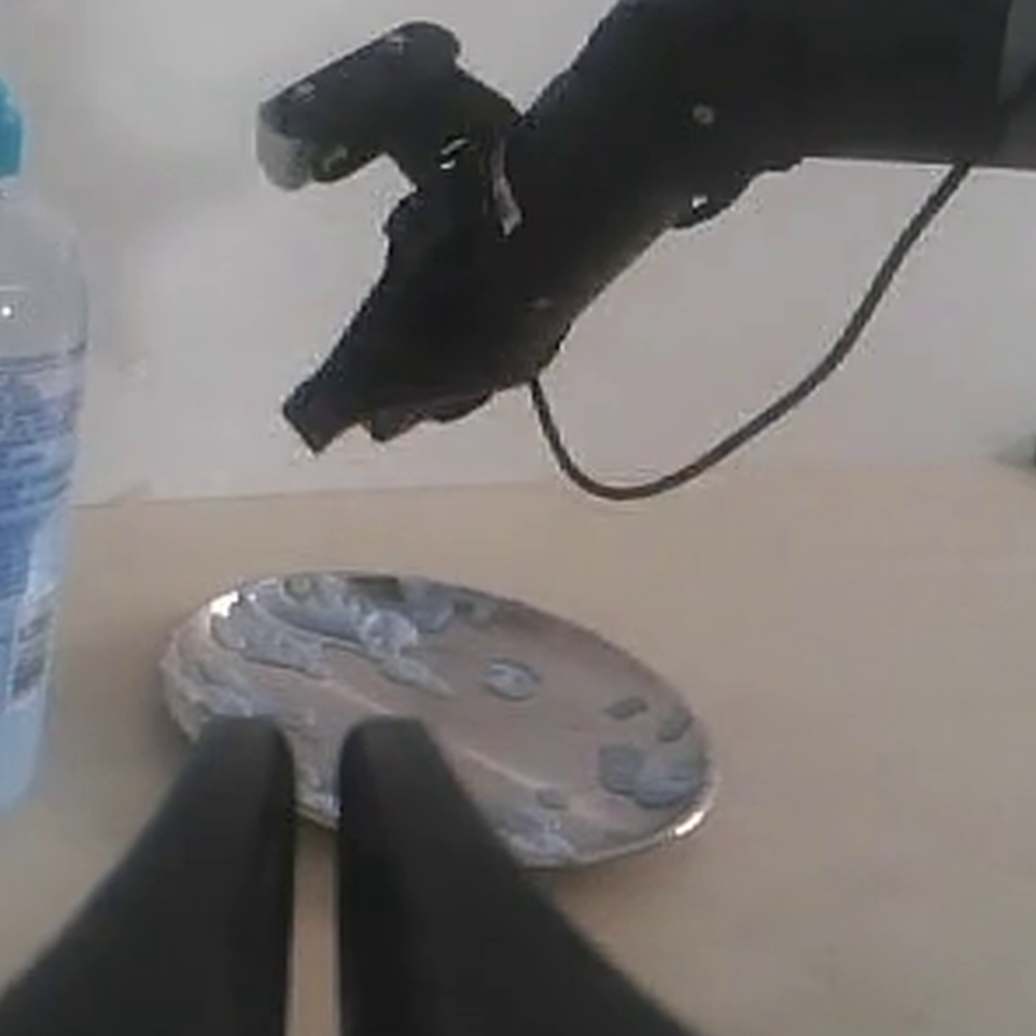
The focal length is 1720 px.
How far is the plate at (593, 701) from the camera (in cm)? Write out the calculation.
True size ≈ 20.3 cm
Edge pixels: (161, 657), (717, 770)
Apparent size = √((717 − 161)² + (770 − 657)²) = 567 px
Depth = focal length × true size ÷ apparent size = 1720 × 20.3 ÷ 567 = 61.6 cm
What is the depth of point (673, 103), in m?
0.49
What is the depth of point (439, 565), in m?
0.81
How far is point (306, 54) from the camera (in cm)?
74.4
